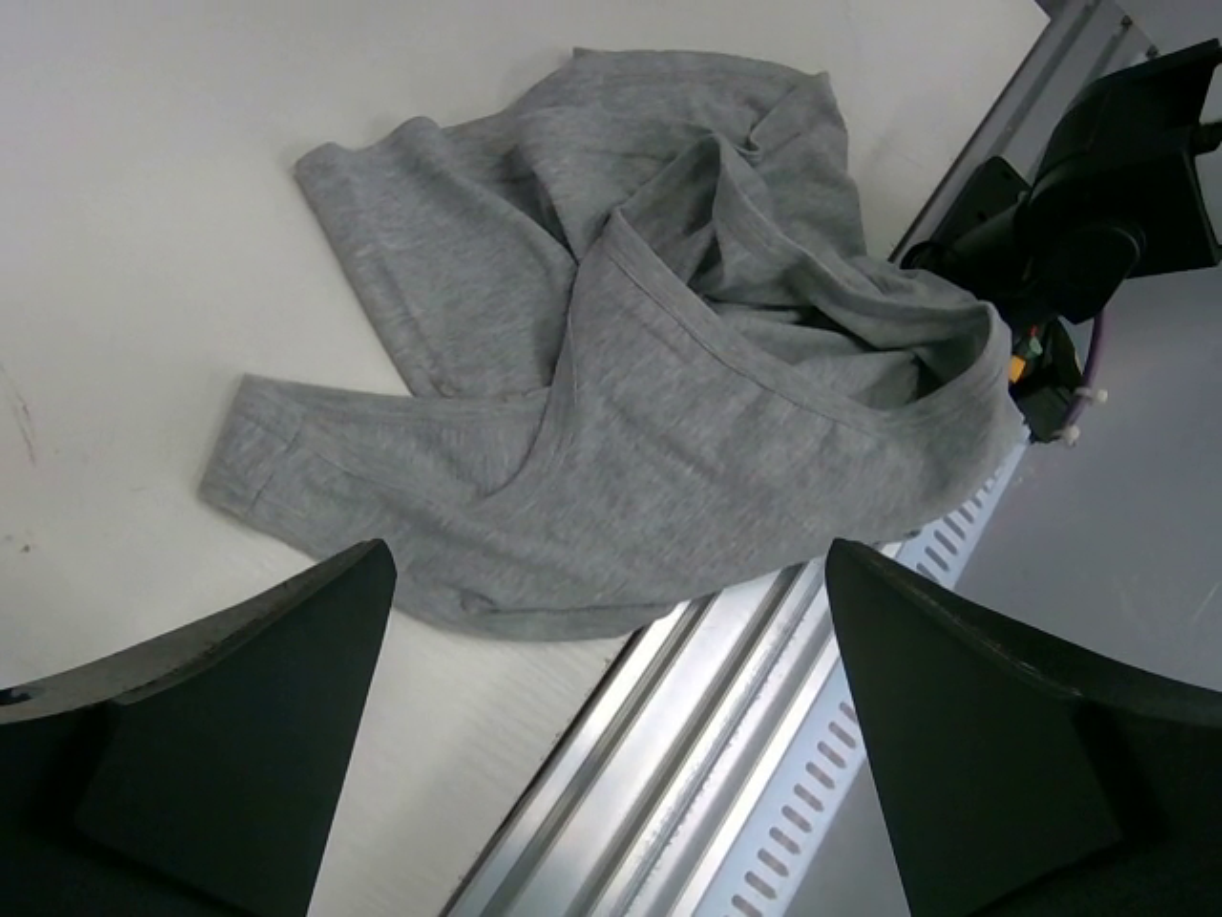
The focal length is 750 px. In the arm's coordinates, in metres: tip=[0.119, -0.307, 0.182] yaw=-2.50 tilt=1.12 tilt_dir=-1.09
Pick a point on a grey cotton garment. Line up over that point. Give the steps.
Grey cotton garment: pixel (669, 371)
Where the gripper would land: (480, 593)
Gap right in the image ≈ 0.072 m
Gap up in the image ≈ 0.093 m
Image right, in the arm's axes = (cos(yaw), sin(yaw)) = (cos(-2.50), sin(-2.50)) = (-0.801, -0.598)
Image up, in the arm's axes = (-sin(yaw), cos(yaw)) = (0.598, -0.801)
Move = gap right × image right + gap up × image up = 0.072 × (-0.801, -0.598) + 0.093 × (0.598, -0.801) = (-0.002, -0.118) m
Goal = tip + move = (0.119, -0.307) + (-0.002, -0.118) = (0.117, -0.425) m
Length of the move = √((-0.002)² + (-0.118)²) = 0.118 m
Lined up to begin with (within 0.02 m)? 0.118 ≥ 0.02, so no
